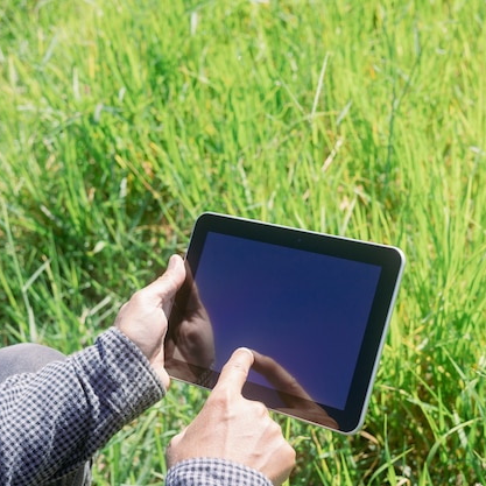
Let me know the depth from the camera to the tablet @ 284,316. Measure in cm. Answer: 119.3 centimeters.
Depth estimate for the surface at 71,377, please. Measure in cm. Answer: 114.4 centimeters.
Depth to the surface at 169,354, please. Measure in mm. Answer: 1224 millimeters.
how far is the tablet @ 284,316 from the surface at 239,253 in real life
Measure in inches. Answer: 3.4 inches.
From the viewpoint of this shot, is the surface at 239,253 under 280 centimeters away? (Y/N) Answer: Y.
